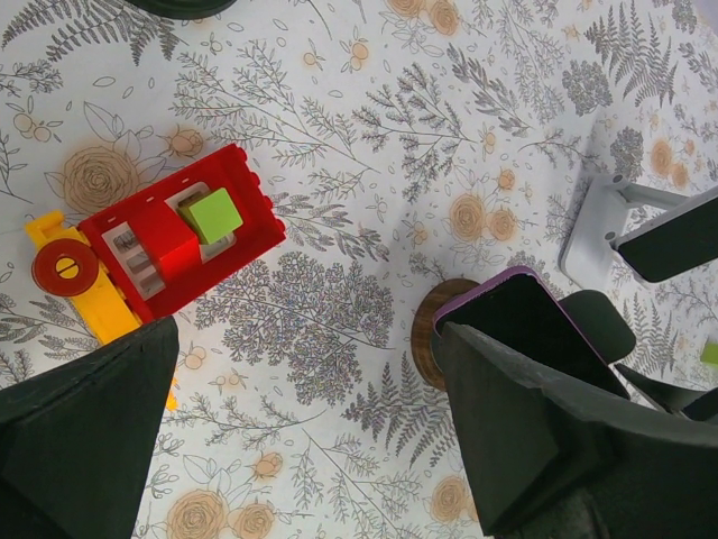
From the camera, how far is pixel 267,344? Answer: 32.3 cm
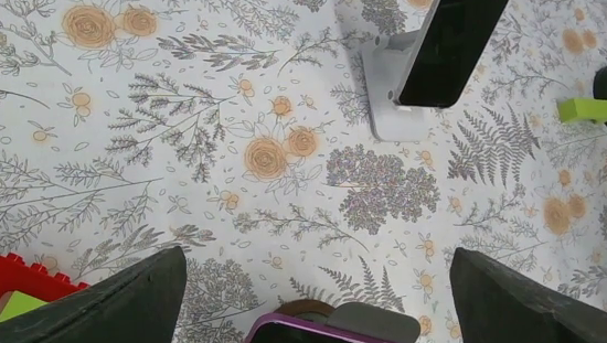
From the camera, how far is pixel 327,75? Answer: 48.4 cm
